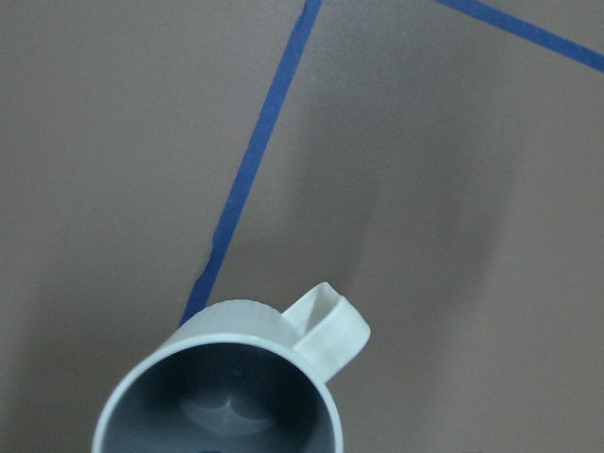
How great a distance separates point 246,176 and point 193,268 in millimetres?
59

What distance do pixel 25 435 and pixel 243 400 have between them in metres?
0.118

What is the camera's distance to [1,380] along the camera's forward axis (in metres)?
0.231

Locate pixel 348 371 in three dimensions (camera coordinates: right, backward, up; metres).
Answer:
(0.026, -0.246, -0.083)

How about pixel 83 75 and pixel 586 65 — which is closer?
pixel 83 75

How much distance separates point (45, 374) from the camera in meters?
0.233

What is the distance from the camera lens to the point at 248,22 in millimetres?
247

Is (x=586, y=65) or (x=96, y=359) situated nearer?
(x=96, y=359)

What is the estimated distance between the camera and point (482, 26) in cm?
25.8

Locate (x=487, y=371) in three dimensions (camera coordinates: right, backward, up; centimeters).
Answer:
(10.7, -25.2, -8.5)

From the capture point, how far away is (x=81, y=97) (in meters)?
0.238

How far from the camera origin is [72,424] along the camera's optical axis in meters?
0.233

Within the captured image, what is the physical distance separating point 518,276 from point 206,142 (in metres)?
0.196

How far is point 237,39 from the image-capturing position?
246 millimetres

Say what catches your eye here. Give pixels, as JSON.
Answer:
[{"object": "ribbed white cup", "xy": [226, 386]}]

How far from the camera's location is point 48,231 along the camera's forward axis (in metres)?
0.235

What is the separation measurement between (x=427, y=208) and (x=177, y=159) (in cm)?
14.4
